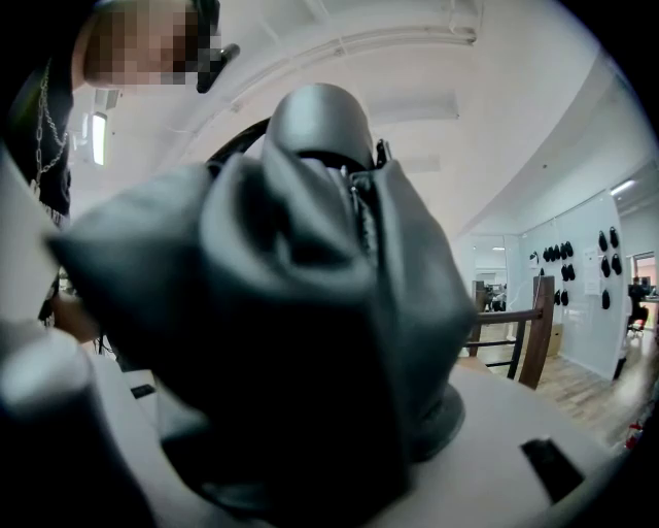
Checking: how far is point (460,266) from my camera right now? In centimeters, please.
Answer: 273.6cm
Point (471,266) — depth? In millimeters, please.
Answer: 2643mm
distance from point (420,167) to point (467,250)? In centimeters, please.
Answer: 204.9cm
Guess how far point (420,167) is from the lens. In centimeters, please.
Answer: 275.8cm
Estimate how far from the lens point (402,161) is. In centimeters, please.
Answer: 268.2cm
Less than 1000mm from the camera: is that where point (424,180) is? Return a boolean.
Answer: false
